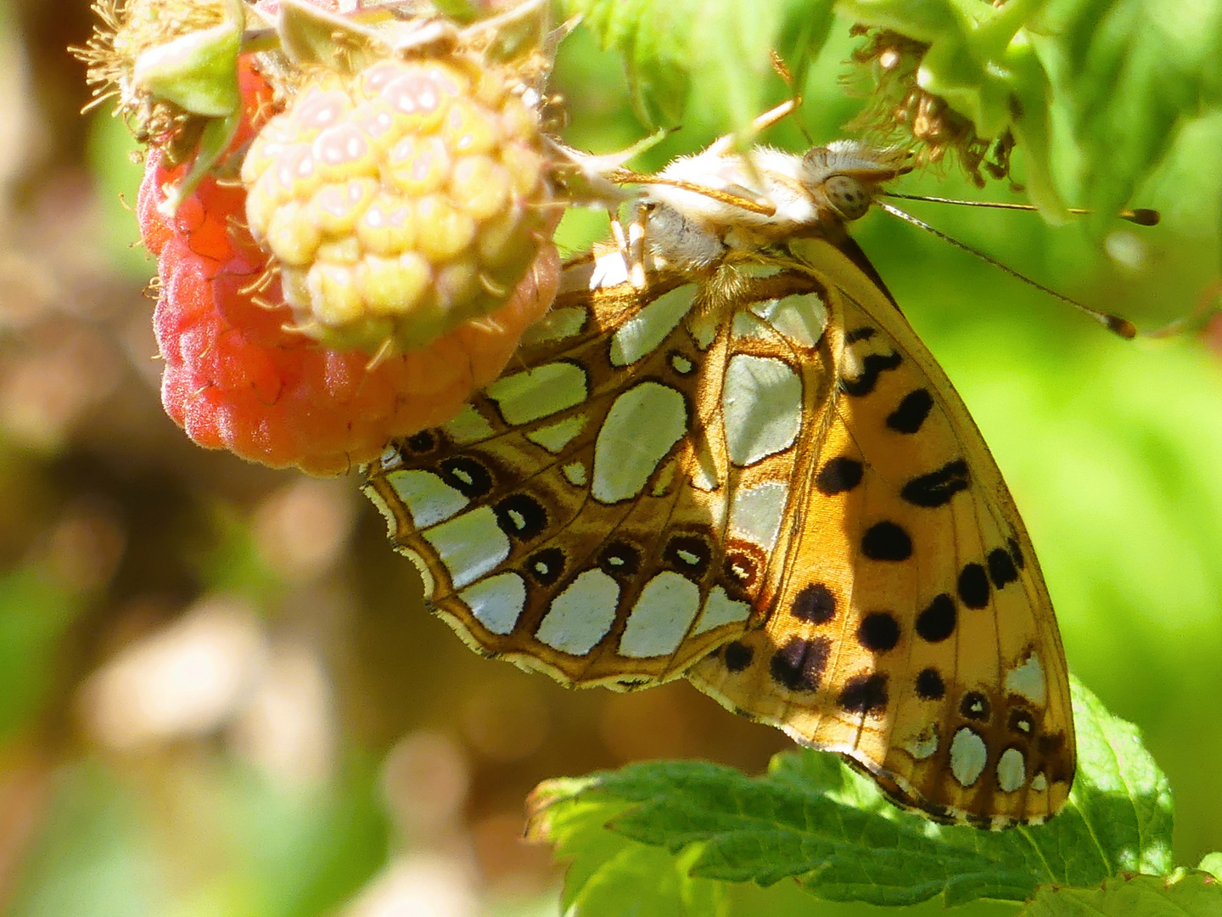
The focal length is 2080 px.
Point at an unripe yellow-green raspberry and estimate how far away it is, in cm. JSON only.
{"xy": [399, 200], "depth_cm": 7.0}
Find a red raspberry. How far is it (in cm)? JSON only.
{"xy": [285, 367], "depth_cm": 7.7}
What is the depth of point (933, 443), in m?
0.090
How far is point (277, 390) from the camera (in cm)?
7.7
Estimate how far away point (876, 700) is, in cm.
9.4
